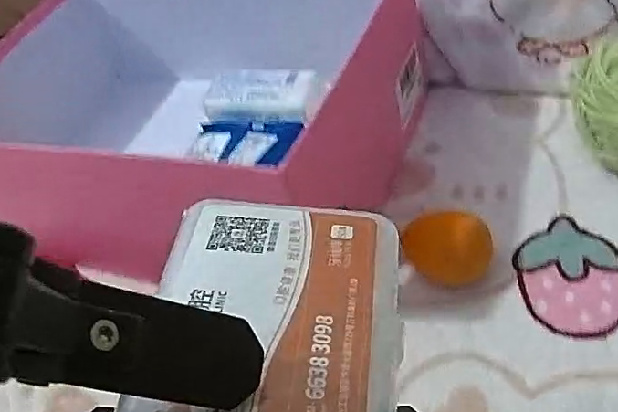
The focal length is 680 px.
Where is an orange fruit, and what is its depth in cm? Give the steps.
Pixel: (448, 247)
Opposite edges: (447, 210), (447, 286)
Size in pixels = 286 - 210 = 76 px
Actual size ≈ 3.9 cm
Depth = focal length × actual size / size in pixels = 680 × 3.9 / 76 = 34.9 cm
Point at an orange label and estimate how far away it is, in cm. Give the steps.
Pixel: (317, 370)
Opposite edges: (279, 338), (370, 346)
Size in pixels = √((370 - 279)² + (346 - 338)²) = 91 px
Actual size ≈ 1.9 cm
Depth = focal length × actual size / size in pixels = 680 × 1.9 / 91 = 14.2 cm
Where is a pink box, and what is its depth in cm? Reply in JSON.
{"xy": [37, 114], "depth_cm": 51.4}
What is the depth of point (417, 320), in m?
0.34
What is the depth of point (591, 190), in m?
0.36
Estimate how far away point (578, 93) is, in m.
0.34
